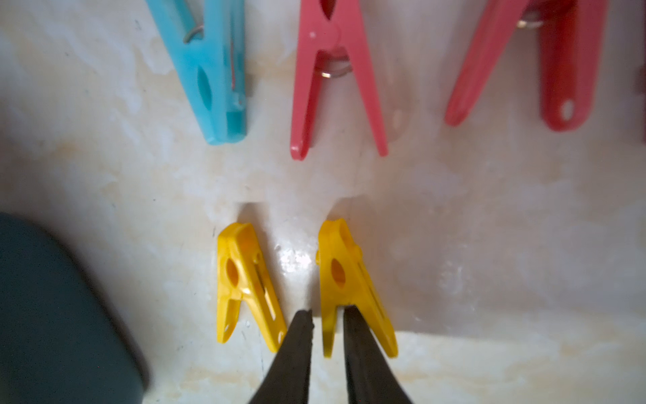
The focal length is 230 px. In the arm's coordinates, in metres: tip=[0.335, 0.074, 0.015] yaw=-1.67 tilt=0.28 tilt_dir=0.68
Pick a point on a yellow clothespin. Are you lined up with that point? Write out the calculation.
Yellow clothespin: pixel (243, 275)
Going straight down, the gripper lands at: (325, 328)
Gap right in the picture ≈ -0.031 m
Gap up in the picture ≈ 0.024 m
Picture right, in the arm's axes = (cos(yaw), sin(yaw)) = (cos(-1.67), sin(-1.67)) = (-0.099, -0.995)
Picture up, in the arm's axes = (-sin(yaw), cos(yaw)) = (0.995, -0.099)
Move = gap right · picture right + gap up · picture up = -0.031 · (-0.099, -0.995) + 0.024 · (0.995, -0.099) = (0.027, 0.028) m
New position = tip + move = (0.335, 0.074) + (0.027, 0.028) = (0.362, 0.102) m
Length of the move = √(0.027² + 0.028²) = 0.039 m
Lined up (within 0.02 m)? 0.039 ≥ 0.02, so no
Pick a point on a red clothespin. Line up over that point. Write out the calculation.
Red clothespin: pixel (333, 39)
Going straight down, the gripper lands at: (325, 328)
Gap right in the picture ≈ 0.003 m
Gap up in the picture ≈ 0.096 m
Picture right, in the arm's axes = (cos(yaw), sin(yaw)) = (cos(-1.67), sin(-1.67)) = (-0.099, -0.995)
Picture up, in the arm's axes = (-sin(yaw), cos(yaw)) = (0.995, -0.099)
Move = gap right · picture right + gap up · picture up = 0.003 · (-0.099, -0.995) + 0.096 · (0.995, -0.099) = (0.095, -0.012) m
New position = tip + move = (0.335, 0.074) + (0.095, -0.012) = (0.430, 0.062) m
Length of the move = √(0.095² + (-0.012)²) = 0.096 m
Already lined up (within 0.02 m)? 0.096 ≥ 0.02, so no
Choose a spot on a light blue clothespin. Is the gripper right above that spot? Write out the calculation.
Light blue clothespin: pixel (205, 48)
Going straight down, the gripper lands at: (325, 328)
Gap right in the picture ≈ -0.035 m
Gap up in the picture ≈ 0.095 m
Picture right, in the arm's axes = (cos(yaw), sin(yaw)) = (cos(-1.67), sin(-1.67)) = (-0.099, -0.995)
Picture up, in the arm's axes = (-sin(yaw), cos(yaw)) = (0.995, -0.099)
Move = gap right · picture right + gap up · picture up = -0.035 · (-0.099, -0.995) + 0.095 · (0.995, -0.099) = (0.098, 0.025) m
New position = tip + move = (0.335, 0.074) + (0.098, 0.025) = (0.433, 0.099) m
Length of the move = √(0.098² + 0.025²) = 0.101 m
Lined up (within 0.02 m)? 0.101 ≥ 0.02, so no
